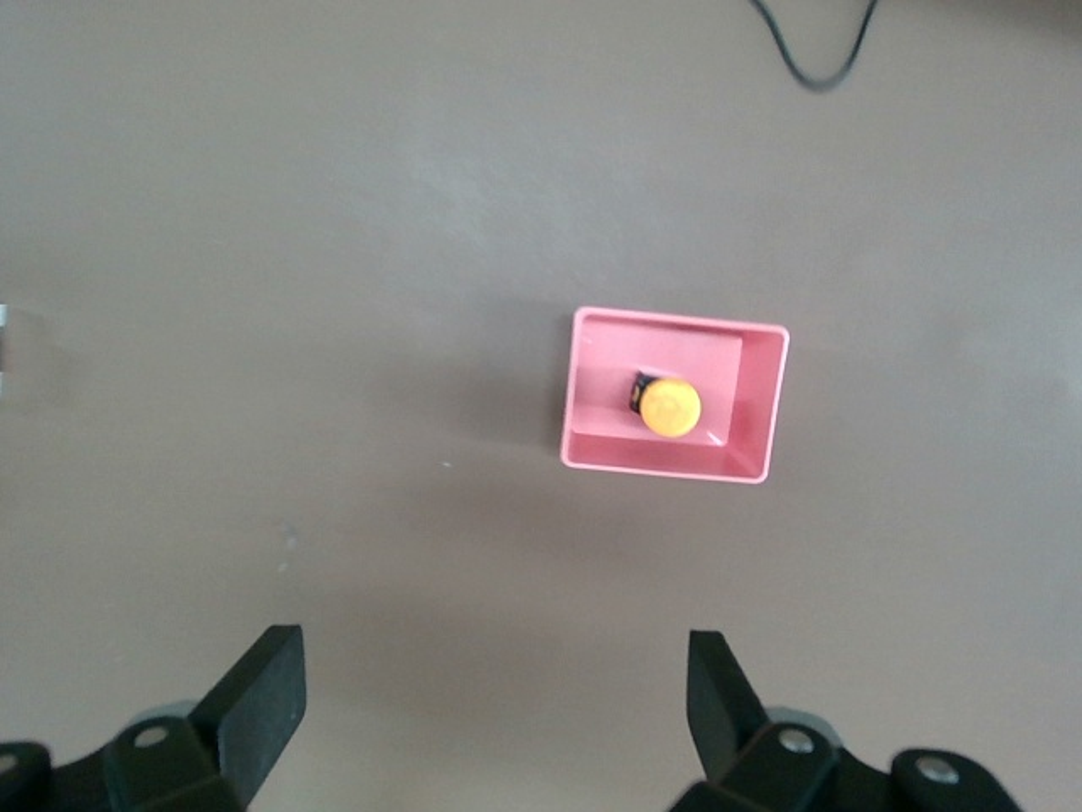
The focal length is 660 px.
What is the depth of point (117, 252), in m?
0.48
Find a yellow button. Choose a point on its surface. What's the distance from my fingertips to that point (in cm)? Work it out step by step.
Where the fingertips would meet: at (502, 646), depth ≈ 16.4 cm
Yellow button: at (670, 406), depth ≈ 43.0 cm
Forward = object depth - fingertip depth = 43.0 - 16.4 = 26.6 cm
Right of the fingertips ≈ 9.3 cm
Down from the fingertips ≈ -6.1 cm
Straight-line distance = √(forward² + right² + down²) = √(26.6² + 9.3² + (-6.1)²) = 28.8 cm
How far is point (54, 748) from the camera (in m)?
0.56
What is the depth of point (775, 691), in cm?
56.2
